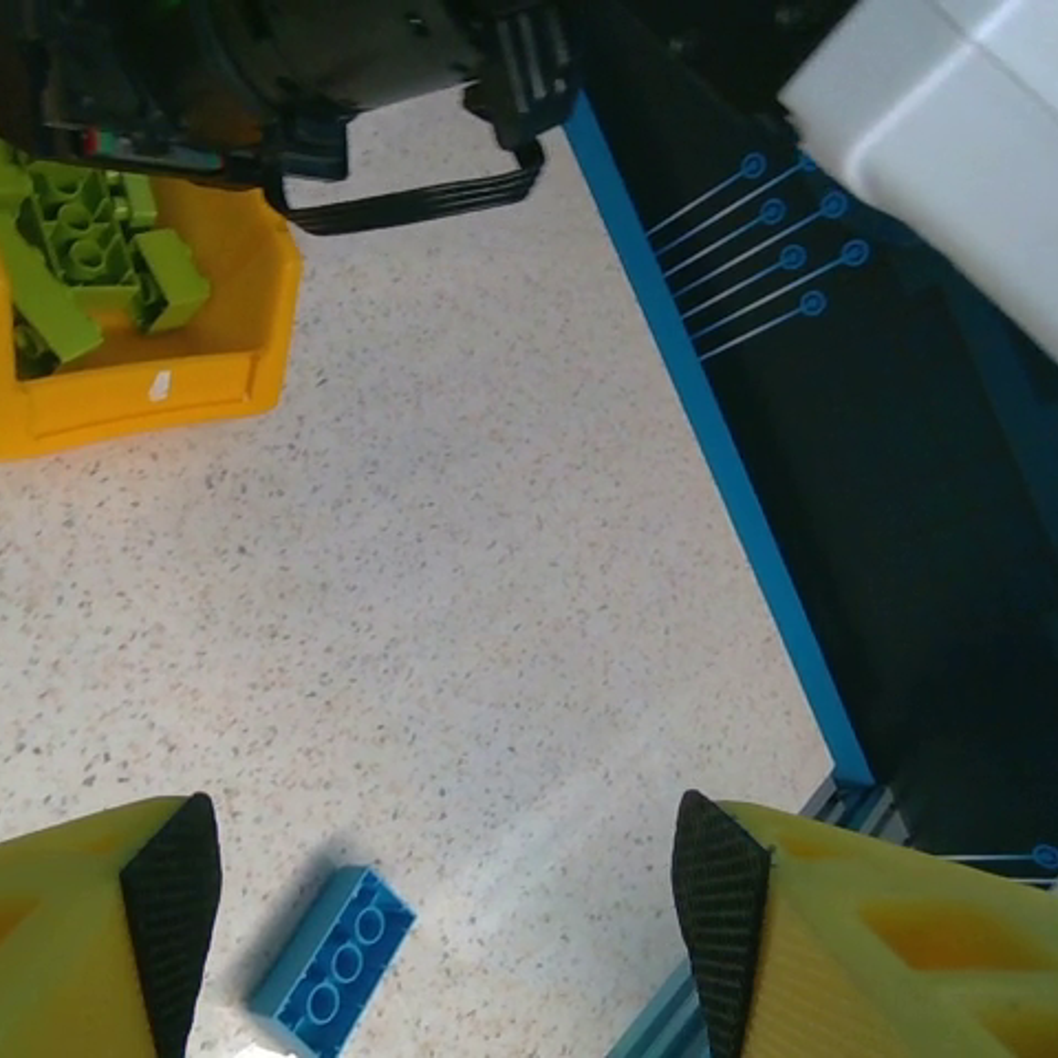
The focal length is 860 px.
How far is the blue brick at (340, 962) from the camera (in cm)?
32.1
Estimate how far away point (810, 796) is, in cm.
59.1
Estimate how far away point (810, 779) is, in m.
0.597
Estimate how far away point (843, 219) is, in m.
0.591
